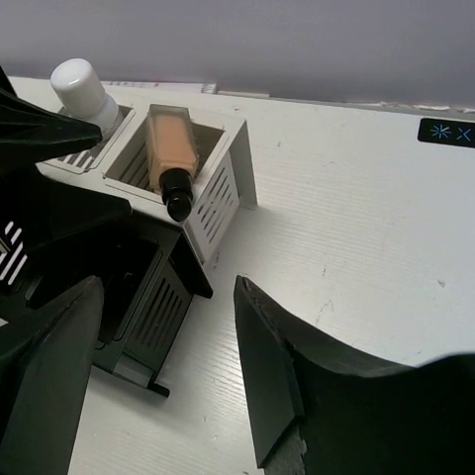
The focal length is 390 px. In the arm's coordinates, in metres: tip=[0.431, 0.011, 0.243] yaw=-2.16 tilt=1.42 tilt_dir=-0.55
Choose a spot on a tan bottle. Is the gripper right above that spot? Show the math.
Tan bottle: at (171, 152)
Where the gripper would land: (237, 389)
Error right in the image ≈ -0.020 m
Error up in the image ≈ 0.132 m
Image right, in the arm's axes = (cos(yaw), sin(yaw)) = (cos(-2.16), sin(-2.16)) = (-0.556, -0.831)
Image up, in the arm's axes = (-sin(yaw), cos(yaw)) = (0.831, -0.556)
Move = error right · image right + error up · image up = -0.020 · (-0.556, -0.831) + 0.132 · (0.831, -0.556) = (0.121, -0.057) m
Target = tip + move = (0.431, 0.011) + (0.121, -0.057) = (0.552, -0.046) m
Distance to move = √(0.121² + (-0.057)²) = 0.134 m
Lined up (within 0.02 m)? 0.134 ≥ 0.02, so no
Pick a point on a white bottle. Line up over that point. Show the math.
White bottle: at (75, 81)
Where the gripper would land: (237, 389)
Error right in the image ≈ -0.089 m
Error up in the image ≈ 0.192 m
Image right, in the arm's axes = (cos(yaw), sin(yaw)) = (cos(-2.16), sin(-2.16)) = (-0.556, -0.831)
Image up, in the arm's axes = (-sin(yaw), cos(yaw)) = (0.831, -0.556)
Move = error right · image right + error up · image up = -0.089 · (-0.556, -0.831) + 0.192 · (0.831, -0.556) = (0.209, -0.033) m
Target = tip + move = (0.431, 0.011) + (0.209, -0.033) = (0.640, -0.022) m
Distance to move = √(0.209² + (-0.033)²) = 0.212 m
Lined up to begin with (within 0.02 m)? 0.212 ≥ 0.02, so no
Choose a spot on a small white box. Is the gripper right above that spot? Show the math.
Small white box: at (112, 168)
Where the gripper would land: (237, 389)
Error right in the image ≈ -0.078 m
Error up in the image ≈ 0.153 m
Image right, in the arm's axes = (cos(yaw), sin(yaw)) = (cos(-2.16), sin(-2.16)) = (-0.556, -0.831)
Image up, in the arm's axes = (-sin(yaw), cos(yaw)) = (0.831, -0.556)
Move = error right · image right + error up · image up = -0.078 · (-0.556, -0.831) + 0.153 · (0.831, -0.556) = (0.171, -0.020) m
Target = tip + move = (0.431, 0.011) + (0.171, -0.020) = (0.602, -0.009) m
Distance to move = √(0.171² + (-0.020)²) = 0.172 m
Lined up (within 0.02 m)? 0.172 ≥ 0.02, so no
